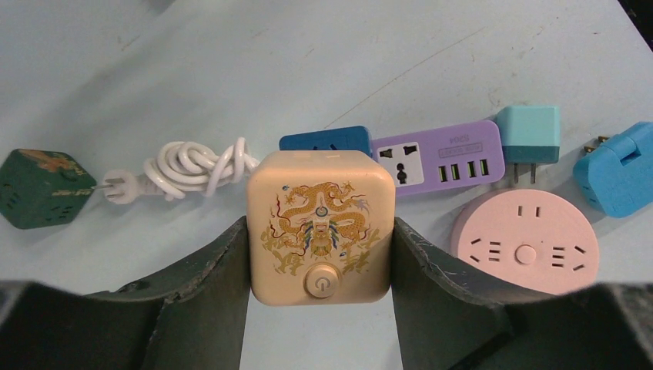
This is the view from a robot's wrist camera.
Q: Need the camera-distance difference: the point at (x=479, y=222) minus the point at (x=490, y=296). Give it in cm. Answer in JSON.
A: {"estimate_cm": 19.5}
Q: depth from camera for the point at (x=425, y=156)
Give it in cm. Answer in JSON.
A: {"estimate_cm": 26.3}
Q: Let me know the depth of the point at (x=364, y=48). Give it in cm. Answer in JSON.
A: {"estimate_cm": 30.0}
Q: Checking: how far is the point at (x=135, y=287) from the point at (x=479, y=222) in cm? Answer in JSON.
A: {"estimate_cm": 24.4}
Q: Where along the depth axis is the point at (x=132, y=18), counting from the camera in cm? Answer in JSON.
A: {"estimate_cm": 34.2}
